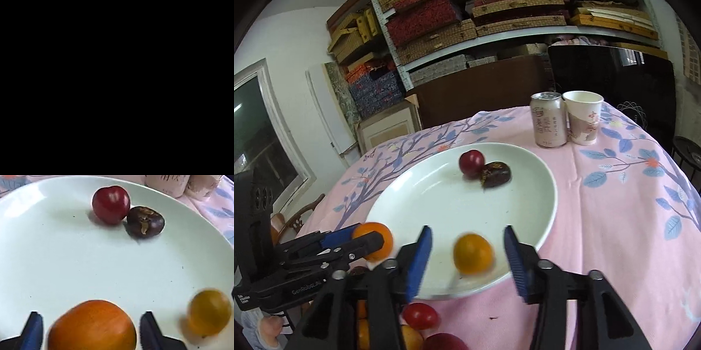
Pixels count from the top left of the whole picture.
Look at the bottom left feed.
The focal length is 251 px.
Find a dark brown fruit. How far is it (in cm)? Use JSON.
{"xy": [145, 221], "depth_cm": 25.6}
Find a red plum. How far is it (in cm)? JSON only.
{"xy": [111, 204], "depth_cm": 25.8}
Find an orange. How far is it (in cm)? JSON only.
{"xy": [92, 340], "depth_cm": 10.3}
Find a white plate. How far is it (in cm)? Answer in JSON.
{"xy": [21, 253], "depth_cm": 21.6}
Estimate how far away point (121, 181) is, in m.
0.303
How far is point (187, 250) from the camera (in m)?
0.267
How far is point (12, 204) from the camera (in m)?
0.234
